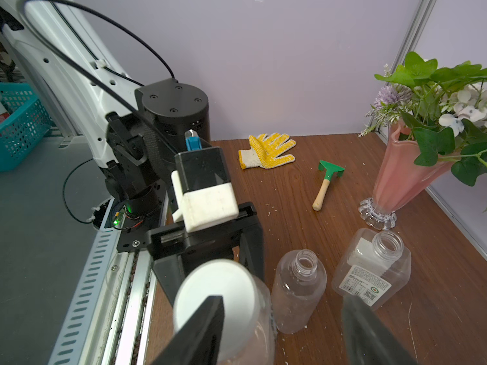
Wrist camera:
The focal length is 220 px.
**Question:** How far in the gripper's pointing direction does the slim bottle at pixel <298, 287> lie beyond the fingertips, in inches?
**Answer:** 5.2 inches

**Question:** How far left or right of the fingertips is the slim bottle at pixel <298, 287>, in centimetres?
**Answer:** Right by 3.0 centimetres

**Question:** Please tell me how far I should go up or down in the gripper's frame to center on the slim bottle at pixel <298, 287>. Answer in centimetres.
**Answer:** Down by 14.8 centimetres

